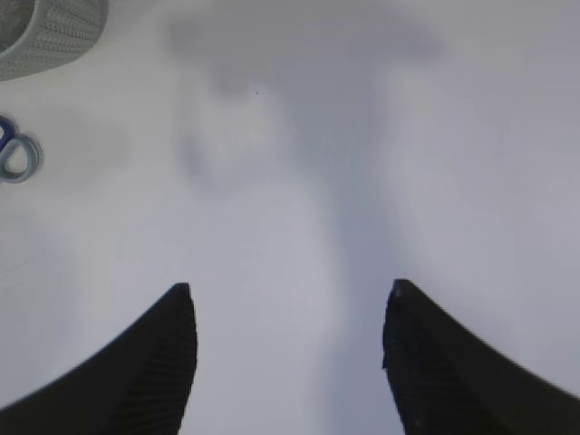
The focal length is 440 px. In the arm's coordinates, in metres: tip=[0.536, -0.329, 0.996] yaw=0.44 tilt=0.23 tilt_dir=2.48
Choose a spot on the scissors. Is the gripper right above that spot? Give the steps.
Scissors: at (11, 140)
Where the gripper would land: (311, 175)
Gap right in the image ≈ -0.211 m
Gap up in the image ≈ 0.022 m
Image right, in the arm's axes = (cos(yaw), sin(yaw)) = (cos(0.44), sin(0.44)) = (0.905, 0.426)
Image up, in the arm's axes = (-sin(yaw), cos(yaw)) = (-0.426, 0.905)
Move = gap right × image right + gap up × image up = -0.211 × (0.905, 0.426) + 0.022 × (-0.426, 0.905) = (-0.200, -0.070) m
Target = tip + move = (0.536, -0.329) + (-0.200, -0.070) = (0.336, -0.399) m
Length of the move = √((-0.200)² + (-0.070)²) = 0.212 m
Lined up (within 0.02 m)? 0.212 ≥ 0.02, so no
